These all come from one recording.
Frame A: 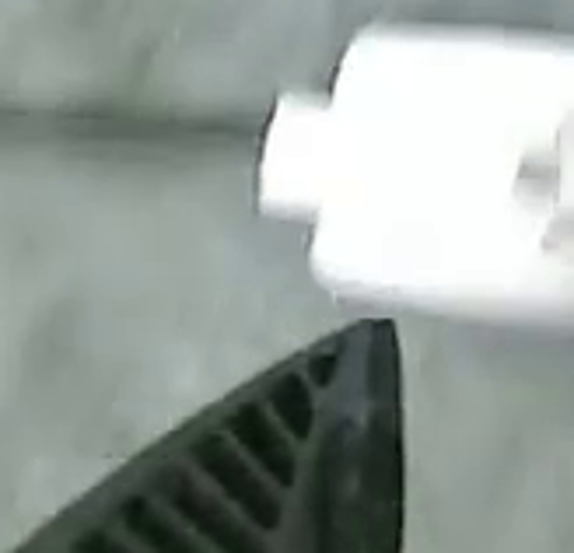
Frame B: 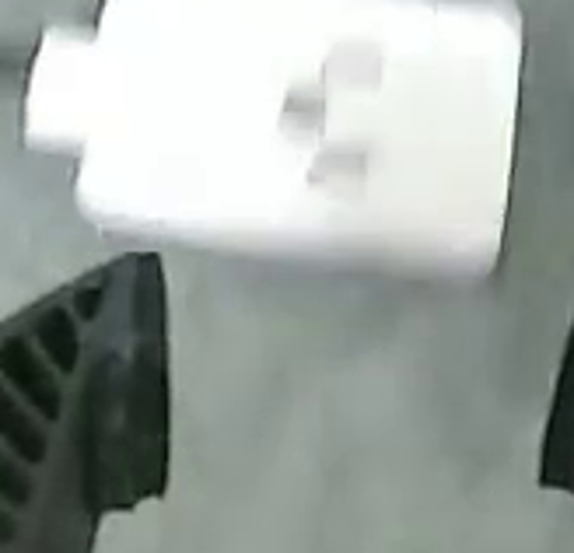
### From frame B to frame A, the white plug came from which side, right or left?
Left

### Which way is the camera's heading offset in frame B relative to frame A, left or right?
Right

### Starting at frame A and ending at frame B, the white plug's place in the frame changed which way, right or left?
Left

